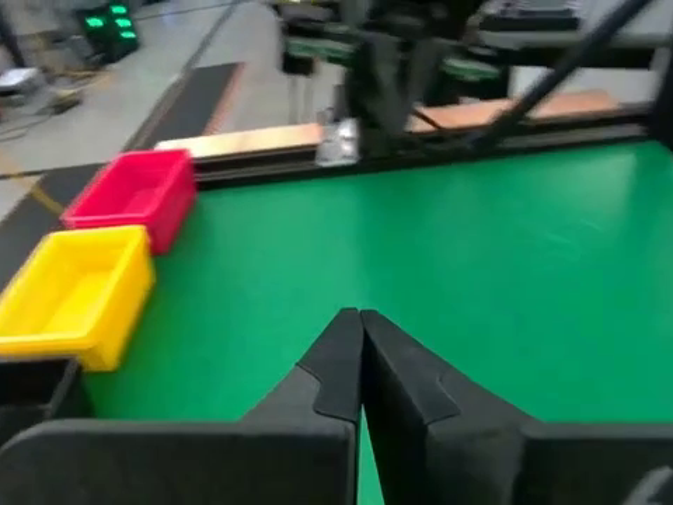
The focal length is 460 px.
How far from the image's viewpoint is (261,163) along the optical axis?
673mm

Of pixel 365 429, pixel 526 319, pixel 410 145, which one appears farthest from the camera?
pixel 410 145

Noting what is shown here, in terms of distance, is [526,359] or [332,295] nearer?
[526,359]

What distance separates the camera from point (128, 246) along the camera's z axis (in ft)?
1.630

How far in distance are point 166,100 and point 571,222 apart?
323.6 centimetres

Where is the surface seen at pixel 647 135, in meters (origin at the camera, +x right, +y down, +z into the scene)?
(0.399, -0.150, 0.599)

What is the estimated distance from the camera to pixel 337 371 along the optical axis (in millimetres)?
74

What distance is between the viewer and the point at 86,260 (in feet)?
1.669

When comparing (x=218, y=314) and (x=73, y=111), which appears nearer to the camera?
(x=218, y=314)

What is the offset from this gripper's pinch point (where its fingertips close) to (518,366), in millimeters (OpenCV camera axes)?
(145, 74, 271)

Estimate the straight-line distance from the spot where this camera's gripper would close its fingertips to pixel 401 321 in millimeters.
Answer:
330

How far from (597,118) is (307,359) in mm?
692

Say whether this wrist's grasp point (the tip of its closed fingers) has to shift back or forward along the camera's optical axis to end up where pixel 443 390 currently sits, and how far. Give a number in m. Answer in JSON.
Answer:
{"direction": "back", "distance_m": 0.043}

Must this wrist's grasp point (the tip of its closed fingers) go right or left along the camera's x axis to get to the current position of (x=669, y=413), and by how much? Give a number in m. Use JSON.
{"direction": "right", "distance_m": 0.236}

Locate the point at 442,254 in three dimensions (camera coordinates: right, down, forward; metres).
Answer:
(0.113, 0.002, 0.493)

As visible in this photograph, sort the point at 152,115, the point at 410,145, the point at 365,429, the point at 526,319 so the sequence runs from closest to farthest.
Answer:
the point at 365,429 → the point at 526,319 → the point at 410,145 → the point at 152,115

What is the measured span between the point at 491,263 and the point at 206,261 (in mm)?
319

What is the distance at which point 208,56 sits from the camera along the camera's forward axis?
12.474 ft

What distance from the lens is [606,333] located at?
1.292 ft

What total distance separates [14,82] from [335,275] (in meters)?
4.036

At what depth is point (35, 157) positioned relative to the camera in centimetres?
276.4

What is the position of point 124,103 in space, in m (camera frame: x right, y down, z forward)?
(-1.561, -1.096, 3.254)

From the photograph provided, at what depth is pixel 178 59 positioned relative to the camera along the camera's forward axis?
3858 mm

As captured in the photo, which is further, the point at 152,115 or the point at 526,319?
the point at 152,115

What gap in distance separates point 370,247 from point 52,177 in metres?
2.669

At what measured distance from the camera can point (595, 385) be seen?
360 millimetres

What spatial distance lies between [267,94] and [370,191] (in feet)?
8.653
